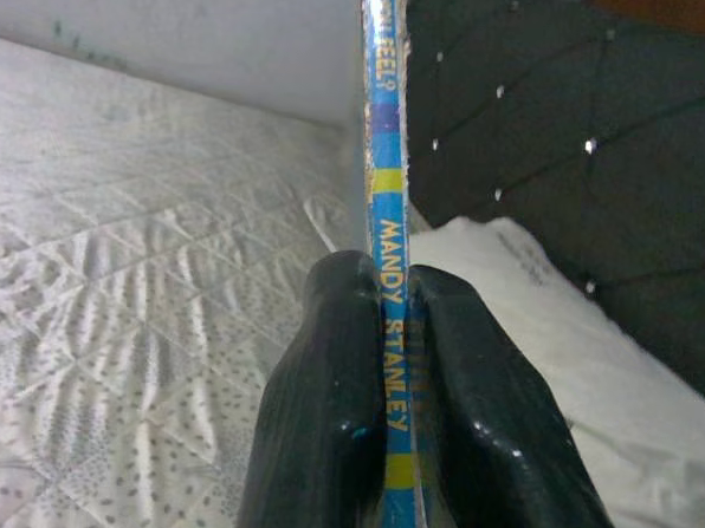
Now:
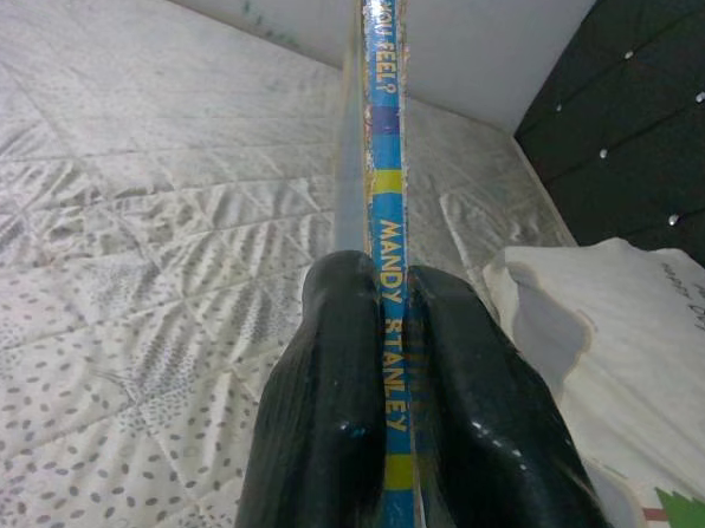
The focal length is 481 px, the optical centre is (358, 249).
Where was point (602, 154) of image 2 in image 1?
[434, 144]
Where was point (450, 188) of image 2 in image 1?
[310, 193]
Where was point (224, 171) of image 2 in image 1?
[82, 217]
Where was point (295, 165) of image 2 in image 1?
[156, 197]
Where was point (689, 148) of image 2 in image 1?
[499, 134]
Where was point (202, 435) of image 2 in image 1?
[135, 491]
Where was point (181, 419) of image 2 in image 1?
[108, 483]
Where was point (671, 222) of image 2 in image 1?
[497, 197]
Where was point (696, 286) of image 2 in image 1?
[523, 247]
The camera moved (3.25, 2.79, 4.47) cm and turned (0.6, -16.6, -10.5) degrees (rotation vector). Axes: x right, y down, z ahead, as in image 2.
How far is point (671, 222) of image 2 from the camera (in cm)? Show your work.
Same point in image 1: (497, 197)
Lens distortion: small
Corrected for the turn = (497, 197) rotated by (-0.6, 16.6, 10.5) degrees = (674, 239)
Parallax in y = 239 - 222 = 17 px
Pixels from centre = 239 - 249 = -10 px
Depth = (focal length * move down - pixels from centre * move ahead) / parallax = (481 * 2.79 - (-10) * 4.47) / 17 = (1341.99 - (-44.7)) / 17 = 1386.69 / 17 = 81.6 cm
